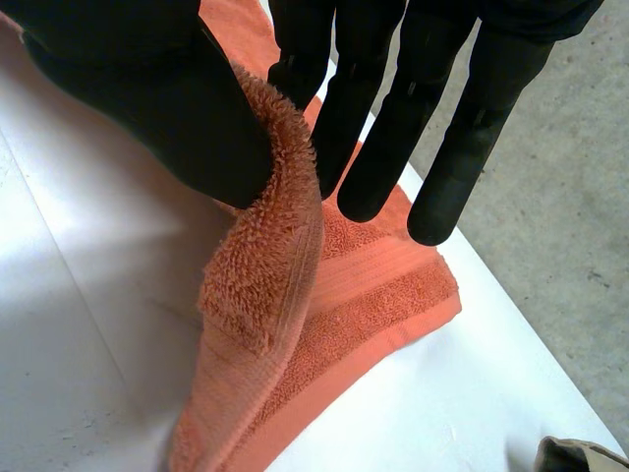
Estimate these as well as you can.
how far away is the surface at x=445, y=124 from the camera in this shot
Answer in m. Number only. 0.585
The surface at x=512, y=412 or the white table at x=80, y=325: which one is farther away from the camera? surface at x=512, y=412
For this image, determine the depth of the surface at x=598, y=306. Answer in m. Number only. 0.514
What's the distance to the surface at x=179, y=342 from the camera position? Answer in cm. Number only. 16.3
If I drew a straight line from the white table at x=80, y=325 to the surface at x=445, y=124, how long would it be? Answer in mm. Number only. 566
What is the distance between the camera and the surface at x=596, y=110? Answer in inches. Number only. 19.1
